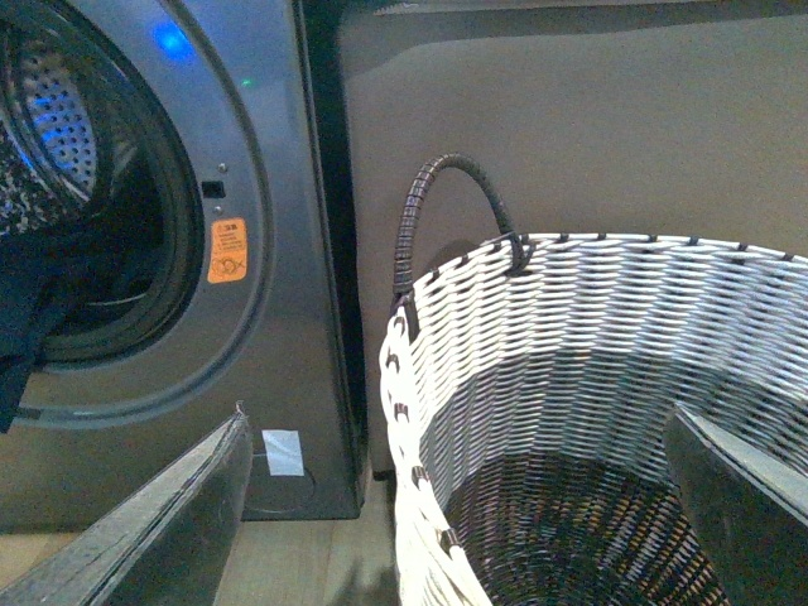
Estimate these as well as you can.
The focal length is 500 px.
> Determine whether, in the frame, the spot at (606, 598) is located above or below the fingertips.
In the frame, the spot at (606, 598) is below the fingertips.
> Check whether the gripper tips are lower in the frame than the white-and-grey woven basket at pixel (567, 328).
Yes.
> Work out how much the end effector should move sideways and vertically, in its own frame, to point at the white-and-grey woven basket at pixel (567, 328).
It's 12.7 cm to the right and 15.5 cm down.
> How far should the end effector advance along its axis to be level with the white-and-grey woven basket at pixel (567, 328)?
That'd be 28.0 cm.
